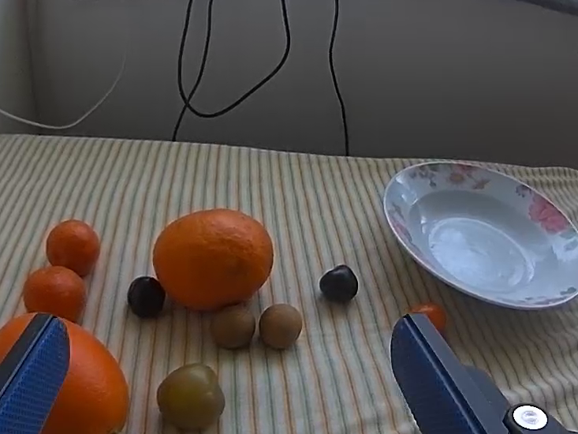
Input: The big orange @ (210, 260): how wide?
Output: The big orange @ (210, 260): about 2.7 in.
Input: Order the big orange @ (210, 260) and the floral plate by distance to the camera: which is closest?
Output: The big orange is the nearer one.
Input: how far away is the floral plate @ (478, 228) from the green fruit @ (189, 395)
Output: Straight line: 11.1 in.
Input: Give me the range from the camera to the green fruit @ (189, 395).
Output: About 8.6 in.
